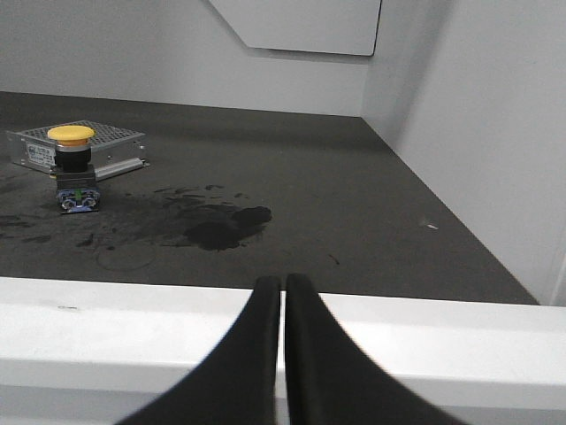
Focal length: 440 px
<question>How far off is point column 73, row 147 from whoever took this picture? Reply in plain English.</question>
<answer>From the lens, point column 73, row 147 is about 39.0 centimetres away.</answer>
<question>Taking point column 167, row 332 as the reference, how far behind it is point column 528, row 27 in depth? Reply in plain English.</question>
<answer>From the viewpoint, point column 528, row 27 is farther than point column 167, row 332 by approximately 13.7 centimetres.</answer>
<question>From the camera's point of view, is point column 306, row 239 more than 30 centimetres away?</question>
<answer>Yes.</answer>
<question>If I'm looking through this camera, how far away is point column 287, row 204? Reply in plain English.</question>
<answer>Seen from the camera, point column 287, row 204 lies at a depth of 46.9 centimetres.</answer>
<question>the depth at point column 158, row 310? Reply in plain English.</question>
<answer>Along the camera's viewing axis, point column 158, row 310 is 25.1 centimetres out.</answer>
<question>How far is point column 122, row 389 from where the picture was taken? Reply in plain English.</question>
<answer>The camera sees point column 122, row 389 at a depth of 22.4 centimetres.</answer>
<question>In three-dimensional space, how far apart are point column 122, row 389 and point column 306, row 239? Reply in plain English.</question>
<answer>The 3D distance between point column 122, row 389 and point column 306, row 239 comes to 21.0 centimetres.</answer>
